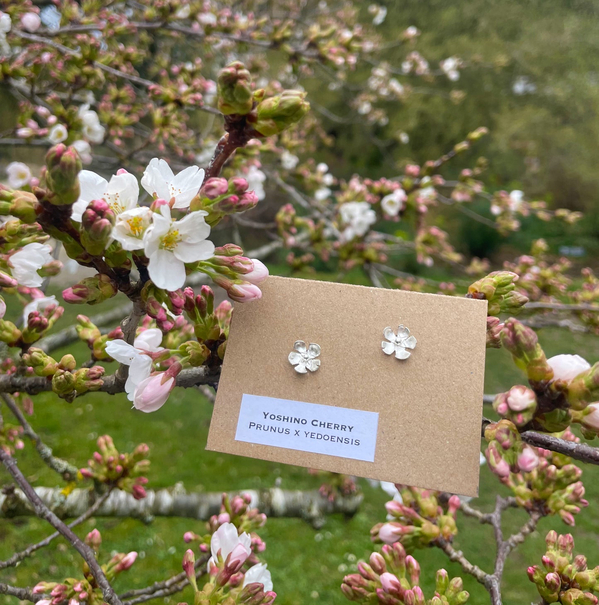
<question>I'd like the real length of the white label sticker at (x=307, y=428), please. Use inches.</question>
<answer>1.8 inches, roughly.</answer>
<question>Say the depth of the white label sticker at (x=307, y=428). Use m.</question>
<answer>The camera is 0.197 meters from the white label sticker at (x=307, y=428).</answer>
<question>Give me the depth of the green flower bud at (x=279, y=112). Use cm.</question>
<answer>Looks like 19.0 centimeters.</answer>
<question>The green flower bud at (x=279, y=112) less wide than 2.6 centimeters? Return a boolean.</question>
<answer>True</answer>
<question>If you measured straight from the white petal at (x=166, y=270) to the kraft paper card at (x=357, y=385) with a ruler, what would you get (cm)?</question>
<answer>Looks like 7.5 centimeters.</answer>
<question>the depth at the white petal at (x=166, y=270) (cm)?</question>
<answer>18.1 centimeters, roughly.</answer>
